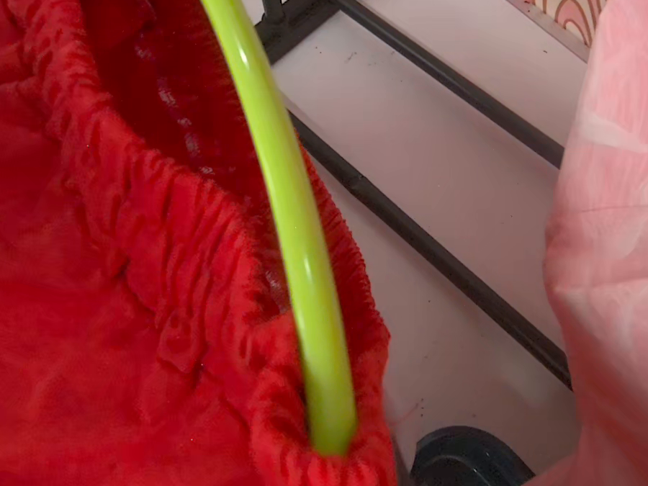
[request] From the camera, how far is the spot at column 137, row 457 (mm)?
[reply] approx. 113 millimeters
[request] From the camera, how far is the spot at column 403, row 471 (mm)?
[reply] approx. 84 millimeters
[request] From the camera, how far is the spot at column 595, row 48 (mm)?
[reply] approx. 210 millimeters
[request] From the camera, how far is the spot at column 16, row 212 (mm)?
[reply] approx. 128 millimeters
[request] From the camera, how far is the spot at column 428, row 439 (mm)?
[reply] approx. 383 millimeters
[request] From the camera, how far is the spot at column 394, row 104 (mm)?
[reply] approx. 543 millimeters
